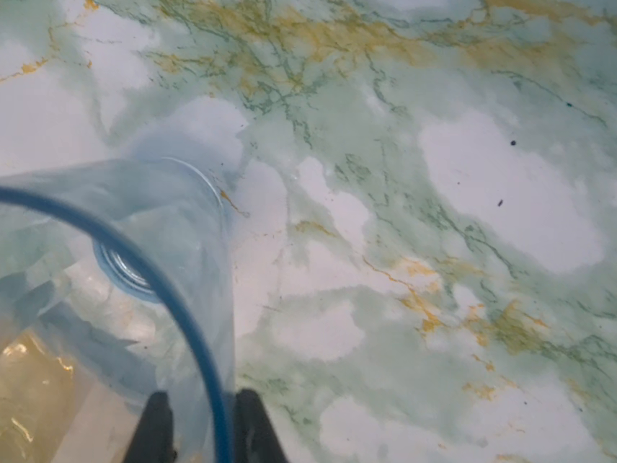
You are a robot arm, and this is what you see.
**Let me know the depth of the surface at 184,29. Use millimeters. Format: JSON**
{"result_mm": 201}

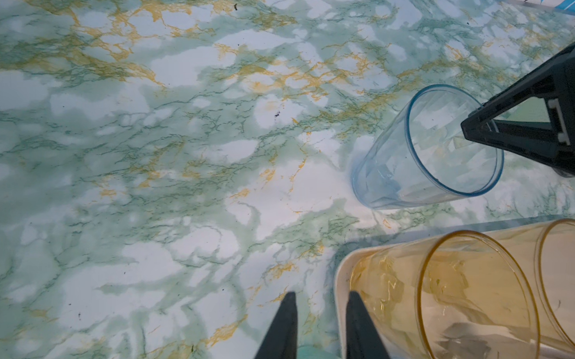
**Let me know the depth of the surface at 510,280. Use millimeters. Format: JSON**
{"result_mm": 164}

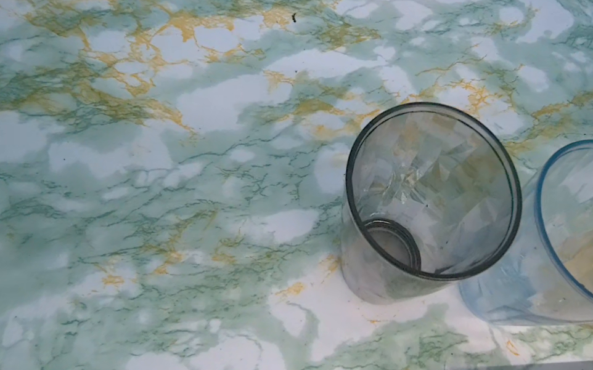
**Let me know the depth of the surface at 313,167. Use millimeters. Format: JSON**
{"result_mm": 347}

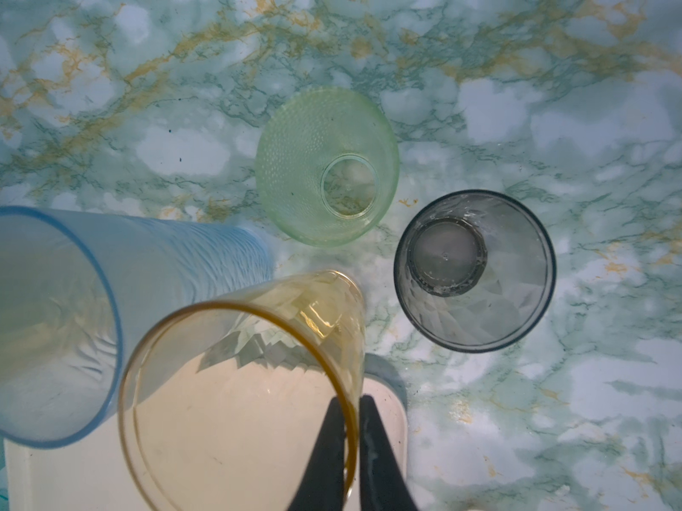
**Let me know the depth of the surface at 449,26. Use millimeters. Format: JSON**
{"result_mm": 198}

